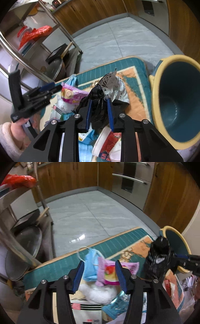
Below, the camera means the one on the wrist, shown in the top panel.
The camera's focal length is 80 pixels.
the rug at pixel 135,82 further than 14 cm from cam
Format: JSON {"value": true}
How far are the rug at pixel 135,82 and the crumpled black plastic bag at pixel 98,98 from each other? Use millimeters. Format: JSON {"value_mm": 122}
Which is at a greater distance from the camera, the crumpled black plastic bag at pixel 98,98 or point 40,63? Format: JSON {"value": "point 40,63"}
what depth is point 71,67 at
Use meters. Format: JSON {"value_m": 0.608}
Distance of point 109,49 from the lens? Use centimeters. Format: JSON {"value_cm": 69.5}
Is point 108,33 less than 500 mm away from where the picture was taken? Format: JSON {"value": false}
